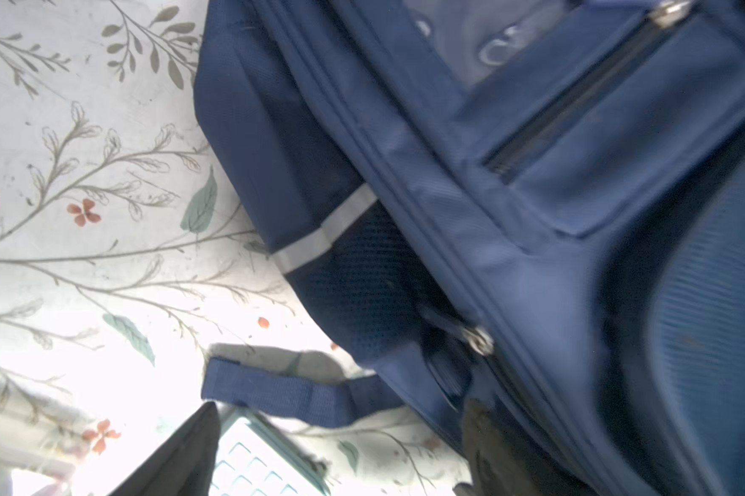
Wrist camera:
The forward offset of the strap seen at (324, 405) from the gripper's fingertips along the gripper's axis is 4.9cm.
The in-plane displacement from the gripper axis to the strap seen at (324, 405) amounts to 0.7cm left and 6.0cm down.
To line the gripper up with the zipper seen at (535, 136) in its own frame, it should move 6.8cm right and 7.8cm up.
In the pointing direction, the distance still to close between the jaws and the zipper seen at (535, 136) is 4.0cm.
